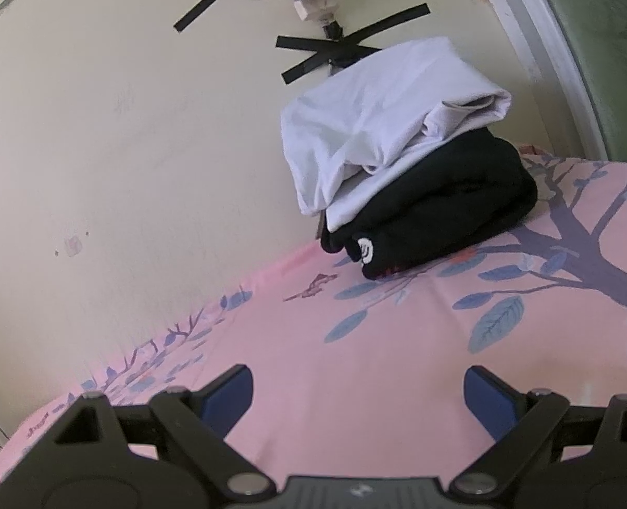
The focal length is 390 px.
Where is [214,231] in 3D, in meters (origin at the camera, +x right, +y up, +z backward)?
(-0.141, 0.033, -0.541)

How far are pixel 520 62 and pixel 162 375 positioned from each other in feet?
2.135

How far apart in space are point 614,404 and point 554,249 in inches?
7.33

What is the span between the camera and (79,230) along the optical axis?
0.533m

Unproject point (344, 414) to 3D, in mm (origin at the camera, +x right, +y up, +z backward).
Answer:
(15, -85, -195)

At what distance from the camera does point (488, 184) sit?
26.6 centimetres

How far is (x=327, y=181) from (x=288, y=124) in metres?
0.102

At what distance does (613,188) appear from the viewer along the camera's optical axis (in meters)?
0.247

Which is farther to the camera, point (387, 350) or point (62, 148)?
point (62, 148)

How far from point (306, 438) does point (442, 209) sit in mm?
196

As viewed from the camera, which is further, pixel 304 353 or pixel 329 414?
pixel 304 353

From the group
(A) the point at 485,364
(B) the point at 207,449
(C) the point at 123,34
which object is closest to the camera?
(B) the point at 207,449

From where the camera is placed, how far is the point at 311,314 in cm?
35.7

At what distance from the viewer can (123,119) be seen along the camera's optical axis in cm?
49.5

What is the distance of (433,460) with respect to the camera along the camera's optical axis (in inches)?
5.33

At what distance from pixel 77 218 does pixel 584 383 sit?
64.1 cm

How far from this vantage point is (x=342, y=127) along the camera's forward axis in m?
0.389

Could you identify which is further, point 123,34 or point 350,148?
point 123,34

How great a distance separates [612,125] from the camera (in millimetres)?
365

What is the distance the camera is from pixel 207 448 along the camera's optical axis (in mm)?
65

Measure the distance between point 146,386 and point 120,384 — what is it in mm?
118

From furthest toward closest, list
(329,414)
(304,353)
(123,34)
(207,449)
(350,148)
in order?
(123,34)
(350,148)
(304,353)
(329,414)
(207,449)

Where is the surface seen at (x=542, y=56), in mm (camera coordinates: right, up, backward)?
(302, 281, -413)
